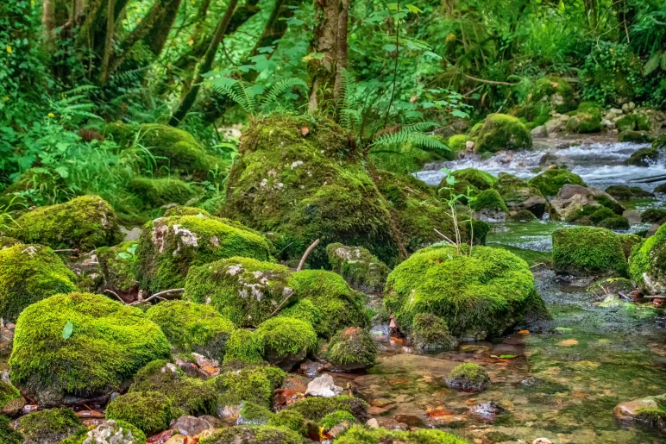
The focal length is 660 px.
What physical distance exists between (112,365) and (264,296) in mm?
1294

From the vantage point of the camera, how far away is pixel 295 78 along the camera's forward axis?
689 cm

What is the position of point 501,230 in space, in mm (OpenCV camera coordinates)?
(2254, 115, 8772)

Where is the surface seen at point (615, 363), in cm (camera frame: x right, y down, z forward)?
(168, 84, 389)

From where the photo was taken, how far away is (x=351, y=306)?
14.8 ft

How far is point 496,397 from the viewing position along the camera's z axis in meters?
3.40

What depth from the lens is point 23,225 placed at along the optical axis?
19.7 ft

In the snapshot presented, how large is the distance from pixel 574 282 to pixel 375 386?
3124mm

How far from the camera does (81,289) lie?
4782 mm

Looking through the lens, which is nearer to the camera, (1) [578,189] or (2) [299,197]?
(2) [299,197]

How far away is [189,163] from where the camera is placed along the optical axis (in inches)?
365

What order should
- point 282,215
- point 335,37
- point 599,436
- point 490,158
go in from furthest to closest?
point 490,158
point 335,37
point 282,215
point 599,436

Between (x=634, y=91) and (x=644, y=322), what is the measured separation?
56.4ft

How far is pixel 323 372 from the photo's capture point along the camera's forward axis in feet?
12.5

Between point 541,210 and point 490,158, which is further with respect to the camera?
point 490,158

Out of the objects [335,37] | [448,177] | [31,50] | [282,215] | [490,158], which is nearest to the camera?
[448,177]

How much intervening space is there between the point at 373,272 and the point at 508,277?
4.27 ft

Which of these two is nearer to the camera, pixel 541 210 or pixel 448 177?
pixel 448 177

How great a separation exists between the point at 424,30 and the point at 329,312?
590 inches

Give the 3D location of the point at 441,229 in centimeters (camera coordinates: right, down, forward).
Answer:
(111, 8, 673)

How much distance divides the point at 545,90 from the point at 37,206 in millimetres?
17381

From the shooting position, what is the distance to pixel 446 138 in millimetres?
18984

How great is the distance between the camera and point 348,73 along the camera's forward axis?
6.99 metres
